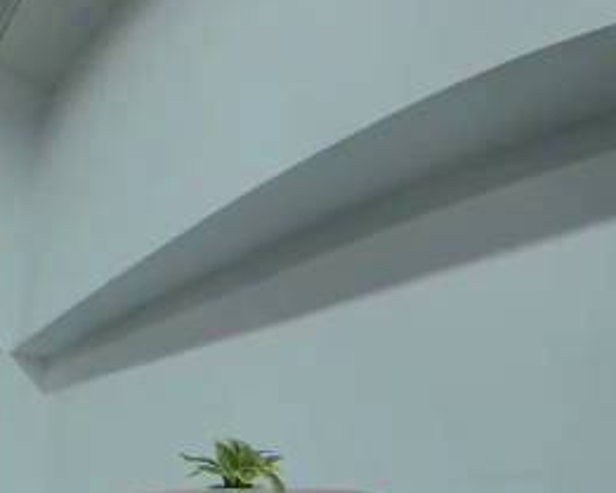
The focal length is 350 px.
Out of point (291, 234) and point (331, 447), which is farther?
point (291, 234)

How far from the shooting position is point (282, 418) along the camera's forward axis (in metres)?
0.57

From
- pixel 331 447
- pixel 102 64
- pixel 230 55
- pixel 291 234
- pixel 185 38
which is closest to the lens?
pixel 331 447

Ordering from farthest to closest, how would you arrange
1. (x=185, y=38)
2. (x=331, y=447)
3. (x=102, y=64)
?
(x=102, y=64), (x=185, y=38), (x=331, y=447)

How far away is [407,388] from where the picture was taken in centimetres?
51.3

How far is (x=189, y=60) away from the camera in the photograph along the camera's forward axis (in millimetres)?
880

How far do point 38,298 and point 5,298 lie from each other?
0.33 meters

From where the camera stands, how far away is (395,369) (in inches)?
20.94

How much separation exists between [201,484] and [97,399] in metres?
0.47

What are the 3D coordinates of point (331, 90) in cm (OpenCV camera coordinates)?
(4.4, -23.4, 57.4)

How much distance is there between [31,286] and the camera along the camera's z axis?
3.289ft

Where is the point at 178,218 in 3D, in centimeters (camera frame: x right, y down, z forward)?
(-23.6, -6.1, 65.5)

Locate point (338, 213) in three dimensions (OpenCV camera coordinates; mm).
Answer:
(54, -58, 674)

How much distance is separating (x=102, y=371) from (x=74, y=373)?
193mm

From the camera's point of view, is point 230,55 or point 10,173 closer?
point 230,55

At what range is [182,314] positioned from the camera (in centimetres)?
78.0

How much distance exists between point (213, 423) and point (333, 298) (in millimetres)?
335

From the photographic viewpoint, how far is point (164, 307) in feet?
2.69

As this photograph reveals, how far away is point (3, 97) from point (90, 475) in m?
2.05

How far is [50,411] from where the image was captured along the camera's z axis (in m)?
0.94

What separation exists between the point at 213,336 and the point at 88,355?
53.9 cm

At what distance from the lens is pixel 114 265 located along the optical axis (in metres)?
0.72
